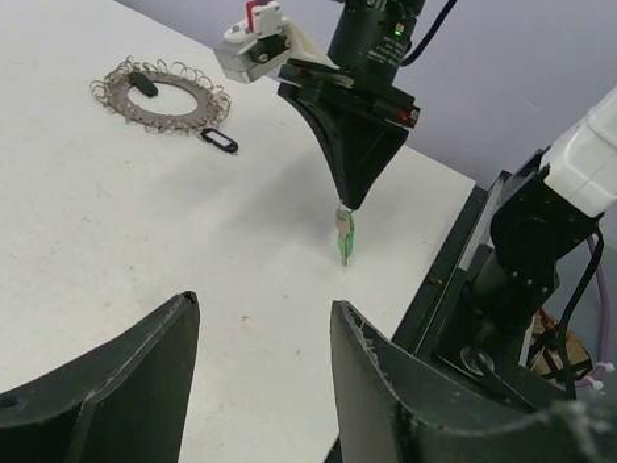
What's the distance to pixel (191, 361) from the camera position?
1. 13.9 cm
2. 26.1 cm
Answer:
1
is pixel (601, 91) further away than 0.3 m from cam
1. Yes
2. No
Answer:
1
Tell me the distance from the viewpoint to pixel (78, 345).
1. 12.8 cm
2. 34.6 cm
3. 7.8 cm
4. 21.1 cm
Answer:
2
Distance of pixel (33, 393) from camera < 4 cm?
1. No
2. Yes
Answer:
1
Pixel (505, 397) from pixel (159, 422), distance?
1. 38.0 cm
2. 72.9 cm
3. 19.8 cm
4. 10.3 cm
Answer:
1
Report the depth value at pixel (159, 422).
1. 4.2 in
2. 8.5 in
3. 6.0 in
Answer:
1
